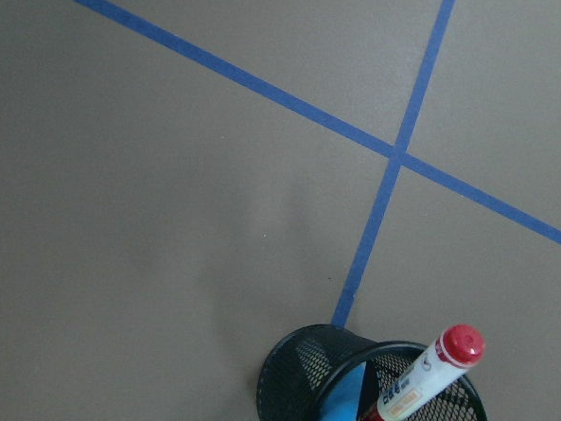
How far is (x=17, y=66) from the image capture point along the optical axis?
0.831 feet

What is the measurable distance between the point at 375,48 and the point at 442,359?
227 millimetres

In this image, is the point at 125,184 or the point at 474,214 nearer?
the point at 125,184

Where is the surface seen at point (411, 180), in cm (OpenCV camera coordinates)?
(9.4, -2.2, 31.2)

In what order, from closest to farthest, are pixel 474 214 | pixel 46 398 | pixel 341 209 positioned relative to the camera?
pixel 46 398 → pixel 341 209 → pixel 474 214

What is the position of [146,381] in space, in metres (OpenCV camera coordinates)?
(-0.077, 0.099, 0.251)

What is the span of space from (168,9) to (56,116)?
0.099 metres

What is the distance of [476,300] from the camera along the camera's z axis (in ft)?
1.029

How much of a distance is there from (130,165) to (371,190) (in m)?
0.160

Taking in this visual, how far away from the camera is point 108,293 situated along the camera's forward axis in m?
0.251

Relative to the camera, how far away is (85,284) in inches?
9.78

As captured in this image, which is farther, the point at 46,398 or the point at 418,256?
the point at 418,256

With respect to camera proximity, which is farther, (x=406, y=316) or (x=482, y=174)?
(x=482, y=174)

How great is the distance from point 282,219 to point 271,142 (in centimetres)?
5.1

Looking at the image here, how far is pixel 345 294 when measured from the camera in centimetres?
28.9

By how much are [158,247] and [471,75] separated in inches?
10.45

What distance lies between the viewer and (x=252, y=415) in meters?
0.264

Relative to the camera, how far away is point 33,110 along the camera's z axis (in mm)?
253

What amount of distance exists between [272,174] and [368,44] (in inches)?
4.84

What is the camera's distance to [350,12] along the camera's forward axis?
0.317m

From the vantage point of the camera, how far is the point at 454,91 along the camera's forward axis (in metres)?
0.331

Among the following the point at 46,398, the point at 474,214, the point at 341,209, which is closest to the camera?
the point at 46,398

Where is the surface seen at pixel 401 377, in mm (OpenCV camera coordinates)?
(57, 79, 206)
